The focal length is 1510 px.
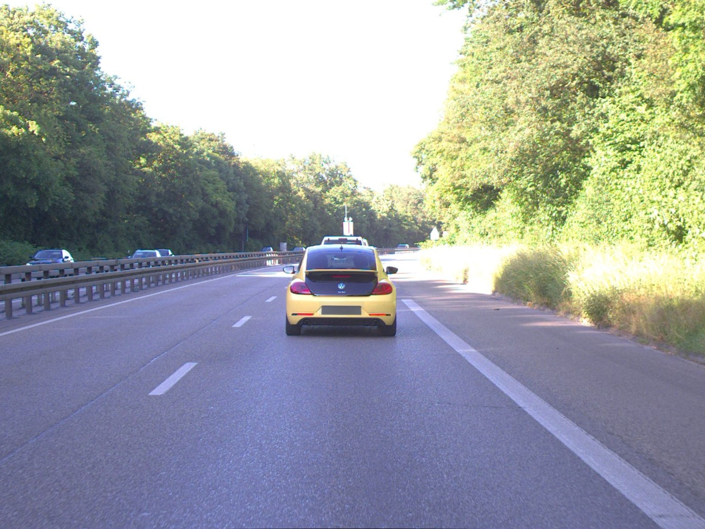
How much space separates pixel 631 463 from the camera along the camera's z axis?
10.6 m

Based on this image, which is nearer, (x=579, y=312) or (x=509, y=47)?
(x=579, y=312)

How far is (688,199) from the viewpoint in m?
35.3

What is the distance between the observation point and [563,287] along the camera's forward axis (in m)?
34.2

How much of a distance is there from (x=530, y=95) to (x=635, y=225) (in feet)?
35.9

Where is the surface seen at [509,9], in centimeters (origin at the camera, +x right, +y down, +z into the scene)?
(607, -982, 5839)

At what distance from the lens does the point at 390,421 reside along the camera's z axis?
12.9 meters

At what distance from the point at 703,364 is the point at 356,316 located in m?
5.60

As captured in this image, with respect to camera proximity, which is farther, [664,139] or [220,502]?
[664,139]

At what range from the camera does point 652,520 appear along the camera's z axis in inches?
329

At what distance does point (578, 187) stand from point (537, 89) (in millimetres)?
5439

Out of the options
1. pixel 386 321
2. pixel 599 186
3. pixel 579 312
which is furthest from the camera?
pixel 599 186

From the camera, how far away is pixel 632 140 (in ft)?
143

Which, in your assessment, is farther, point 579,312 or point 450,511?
point 579,312

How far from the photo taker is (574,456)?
425 inches

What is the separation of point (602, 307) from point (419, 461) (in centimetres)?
1782

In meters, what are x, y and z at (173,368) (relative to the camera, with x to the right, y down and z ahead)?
(-2.13, 1.23, 17.92)

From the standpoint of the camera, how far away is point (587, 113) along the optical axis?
171ft

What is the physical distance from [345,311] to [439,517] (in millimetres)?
14269

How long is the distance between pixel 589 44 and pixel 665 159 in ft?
45.6

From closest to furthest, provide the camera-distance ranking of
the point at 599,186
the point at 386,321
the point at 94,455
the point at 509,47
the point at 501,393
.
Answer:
the point at 94,455
the point at 501,393
the point at 386,321
the point at 599,186
the point at 509,47

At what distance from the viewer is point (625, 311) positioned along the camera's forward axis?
2638cm

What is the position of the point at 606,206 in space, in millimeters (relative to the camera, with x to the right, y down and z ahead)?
(8185, -1868, 48799)
